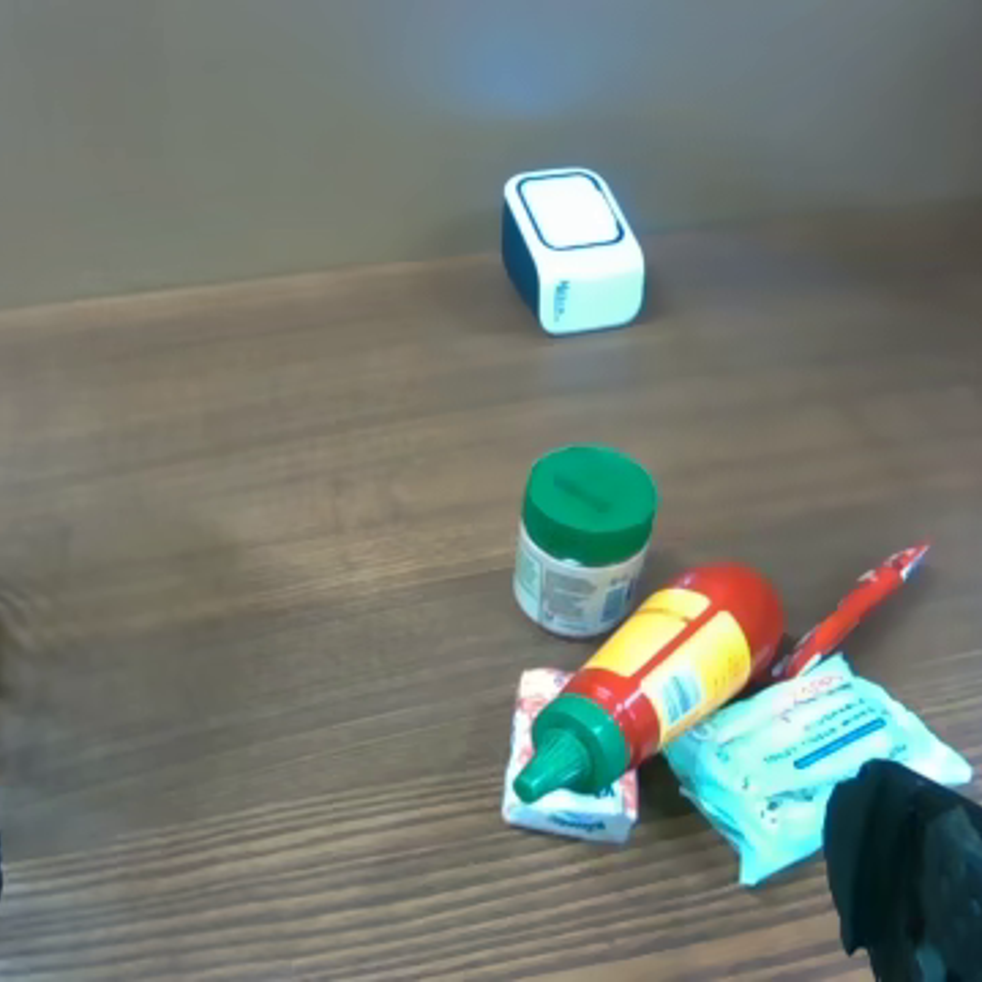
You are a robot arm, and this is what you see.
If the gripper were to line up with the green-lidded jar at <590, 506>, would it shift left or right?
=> Right
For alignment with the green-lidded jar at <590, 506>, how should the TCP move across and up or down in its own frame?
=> Right: 81 mm, down: 126 mm
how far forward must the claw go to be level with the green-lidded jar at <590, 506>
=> Approximately 321 mm
